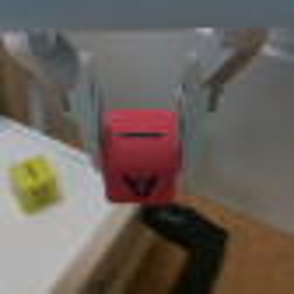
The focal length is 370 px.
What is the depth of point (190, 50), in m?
0.417
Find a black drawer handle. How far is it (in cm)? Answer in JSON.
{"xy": [190, 232], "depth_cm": 31.7}
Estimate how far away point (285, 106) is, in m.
0.403
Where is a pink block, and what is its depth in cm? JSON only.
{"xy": [141, 162], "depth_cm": 18.2}
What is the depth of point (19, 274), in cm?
31.2
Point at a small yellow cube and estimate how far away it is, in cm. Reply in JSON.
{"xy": [29, 183], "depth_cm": 34.1}
